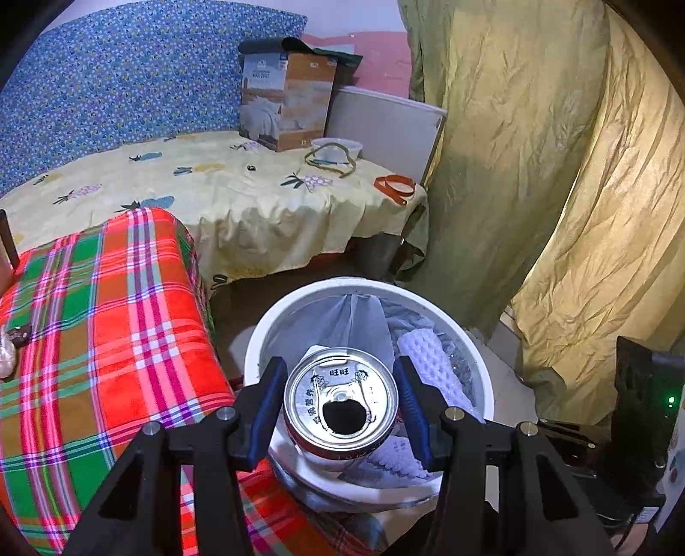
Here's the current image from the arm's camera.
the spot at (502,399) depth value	817 millimeters
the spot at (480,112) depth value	648 millimeters
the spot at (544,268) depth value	742 millimeters
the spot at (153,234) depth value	293 millimeters
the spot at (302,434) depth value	84 millimeters
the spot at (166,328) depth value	200 millimeters
